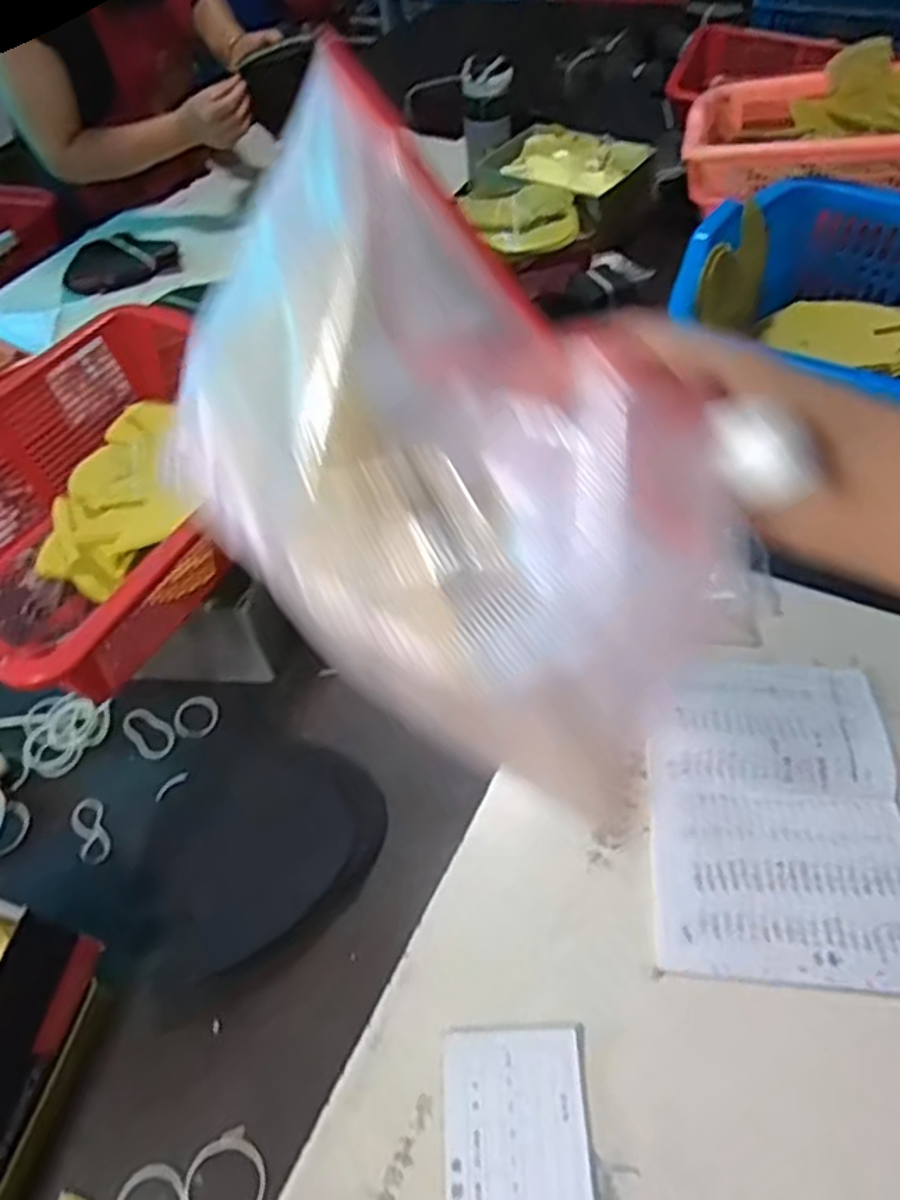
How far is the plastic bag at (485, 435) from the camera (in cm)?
35.9
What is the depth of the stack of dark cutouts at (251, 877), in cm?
68.0
